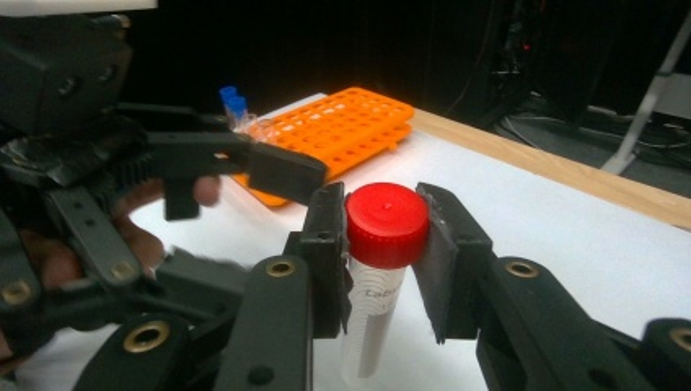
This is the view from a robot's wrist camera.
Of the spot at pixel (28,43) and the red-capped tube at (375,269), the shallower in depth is the red-capped tube at (375,269).
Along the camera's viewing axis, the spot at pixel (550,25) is 1746 millimetres out.
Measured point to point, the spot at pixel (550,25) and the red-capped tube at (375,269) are 2124 millimetres apart.
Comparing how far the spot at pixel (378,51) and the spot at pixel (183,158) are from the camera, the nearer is the spot at pixel (183,158).
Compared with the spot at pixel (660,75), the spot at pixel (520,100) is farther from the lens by 673 millimetres.
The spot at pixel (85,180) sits 132 millimetres from the camera.
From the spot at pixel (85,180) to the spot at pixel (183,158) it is 39 millimetres.
